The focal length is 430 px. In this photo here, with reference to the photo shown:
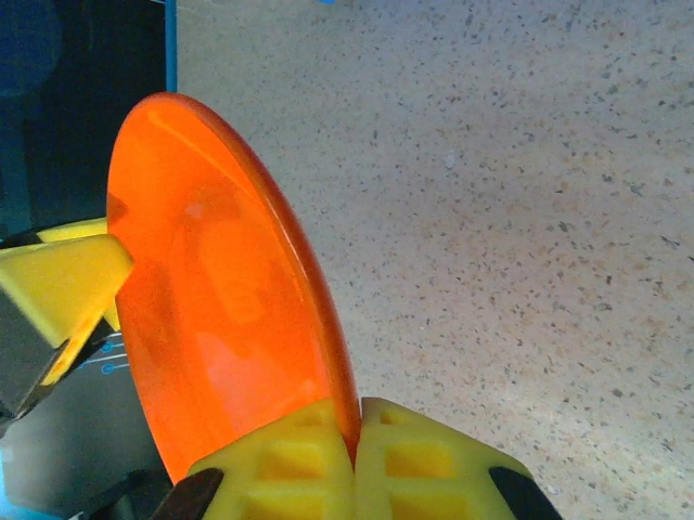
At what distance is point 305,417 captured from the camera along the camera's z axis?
80 mm

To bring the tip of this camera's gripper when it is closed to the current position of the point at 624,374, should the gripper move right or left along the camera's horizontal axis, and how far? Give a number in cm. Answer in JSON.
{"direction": "right", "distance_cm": 11.4}

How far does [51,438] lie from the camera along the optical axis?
625mm

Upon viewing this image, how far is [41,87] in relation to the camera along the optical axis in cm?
53.0

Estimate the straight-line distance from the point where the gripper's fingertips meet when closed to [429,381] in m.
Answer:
0.18

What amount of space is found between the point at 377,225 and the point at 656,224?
0.513 feet

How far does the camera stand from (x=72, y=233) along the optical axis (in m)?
0.19

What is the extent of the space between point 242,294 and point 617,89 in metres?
0.17

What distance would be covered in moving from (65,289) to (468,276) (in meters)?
0.18

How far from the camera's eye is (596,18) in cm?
17.2

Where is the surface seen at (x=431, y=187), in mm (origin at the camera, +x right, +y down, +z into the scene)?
(48, -44, 245)

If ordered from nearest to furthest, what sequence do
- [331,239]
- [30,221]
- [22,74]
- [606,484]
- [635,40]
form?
[635,40]
[606,484]
[331,239]
[22,74]
[30,221]

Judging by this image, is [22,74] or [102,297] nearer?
[102,297]

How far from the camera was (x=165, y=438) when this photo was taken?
17.4 centimetres

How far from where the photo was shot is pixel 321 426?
0.08 meters

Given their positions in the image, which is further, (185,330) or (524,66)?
(524,66)

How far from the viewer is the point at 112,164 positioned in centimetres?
14.5

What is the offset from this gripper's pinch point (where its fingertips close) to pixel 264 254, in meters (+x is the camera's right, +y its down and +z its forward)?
(-0.028, -0.038, 0.039)

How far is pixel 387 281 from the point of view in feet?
0.92

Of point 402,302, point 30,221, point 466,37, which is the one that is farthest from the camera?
point 30,221

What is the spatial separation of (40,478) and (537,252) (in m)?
0.77

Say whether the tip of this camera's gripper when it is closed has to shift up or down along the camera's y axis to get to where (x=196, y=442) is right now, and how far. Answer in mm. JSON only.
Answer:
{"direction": "down", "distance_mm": 37}

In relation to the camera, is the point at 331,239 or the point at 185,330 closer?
the point at 185,330

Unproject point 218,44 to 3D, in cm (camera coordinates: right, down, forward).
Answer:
(-13.9, -23.5, 45.0)

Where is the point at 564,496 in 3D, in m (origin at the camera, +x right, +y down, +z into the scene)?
(0.102, 0.110, 0.199)

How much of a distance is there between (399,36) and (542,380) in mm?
210

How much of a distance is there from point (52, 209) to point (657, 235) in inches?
25.95
